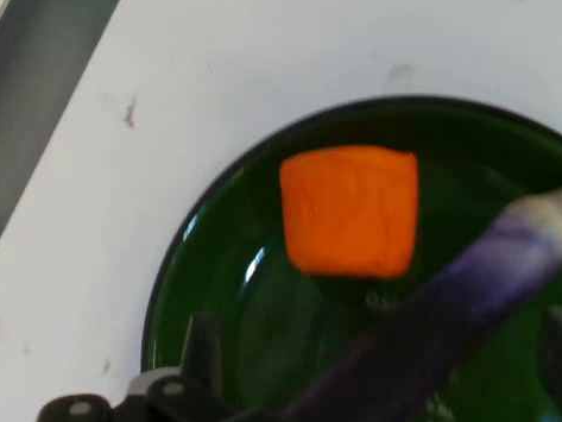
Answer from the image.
[request] Depth check: which is nearer the camera, the green plate at (207, 278) or the orange block at (351, 212)?
[reply] the orange block
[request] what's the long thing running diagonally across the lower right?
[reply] It looks like a purple eggplant, out of focus.
[request] How far from the eggplant at (456, 303) is the green plate at (207, 278)? Roughly is fine.
[reply] 12 centimeters
[request] Is the eggplant at (456, 303) or is pixel (234, 151) the farther one from the camera?
[reply] pixel (234, 151)
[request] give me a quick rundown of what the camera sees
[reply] A dark green round dish sits on a white surface with a few smudges. There's an orange block in it, and a blurry purple eggplant-like object crosses the lower right. Parts of a dark gripper show along the bottom edge.
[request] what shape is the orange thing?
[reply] Roughly square, rounded corners
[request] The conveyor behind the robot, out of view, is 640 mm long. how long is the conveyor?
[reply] 640 mm
[request] Give the depth of pixel (112, 83) relative to the camera. Roughly is fine.
[reply] 40 centimeters
